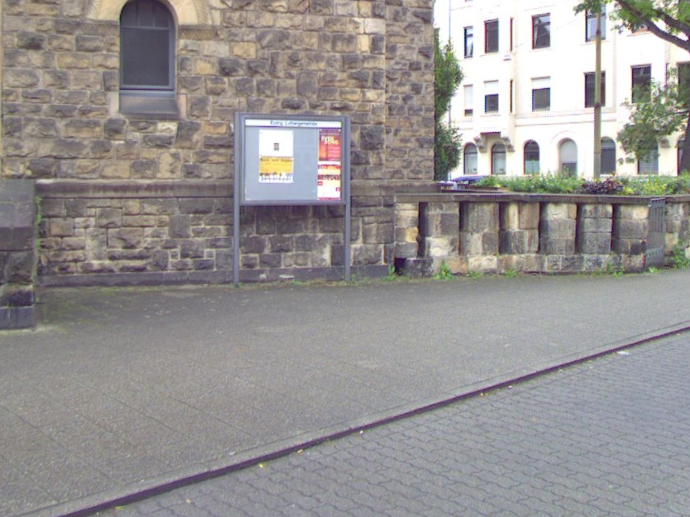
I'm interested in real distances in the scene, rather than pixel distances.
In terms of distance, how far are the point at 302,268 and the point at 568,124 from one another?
39625 millimetres

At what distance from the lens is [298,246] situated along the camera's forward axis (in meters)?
9.85

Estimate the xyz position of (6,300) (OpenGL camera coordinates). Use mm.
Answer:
(-2893, -353, -6659)

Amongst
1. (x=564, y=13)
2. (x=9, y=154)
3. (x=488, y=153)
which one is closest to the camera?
(x=9, y=154)

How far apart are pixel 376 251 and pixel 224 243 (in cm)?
199

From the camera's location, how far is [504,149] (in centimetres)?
4992

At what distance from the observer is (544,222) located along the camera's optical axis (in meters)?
11.3

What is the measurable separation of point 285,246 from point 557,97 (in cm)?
4026

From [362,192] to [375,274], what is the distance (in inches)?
40.3

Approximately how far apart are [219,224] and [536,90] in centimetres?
4432

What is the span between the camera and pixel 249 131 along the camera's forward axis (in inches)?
366

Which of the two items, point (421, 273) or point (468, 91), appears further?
point (468, 91)

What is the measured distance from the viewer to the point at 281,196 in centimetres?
948

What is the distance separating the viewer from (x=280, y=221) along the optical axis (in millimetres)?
9748

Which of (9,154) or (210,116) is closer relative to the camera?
(9,154)

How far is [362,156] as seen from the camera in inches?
399

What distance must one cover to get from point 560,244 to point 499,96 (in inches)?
1531

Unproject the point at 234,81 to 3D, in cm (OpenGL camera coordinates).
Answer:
(-135, 209, -948)

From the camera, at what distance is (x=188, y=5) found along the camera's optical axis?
919cm

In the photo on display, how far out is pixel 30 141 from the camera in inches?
342

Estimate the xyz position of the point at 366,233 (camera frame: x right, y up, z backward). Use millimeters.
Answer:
(270, 310, -10200)

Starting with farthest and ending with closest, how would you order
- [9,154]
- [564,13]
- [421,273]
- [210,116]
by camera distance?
[564,13]
[421,273]
[210,116]
[9,154]
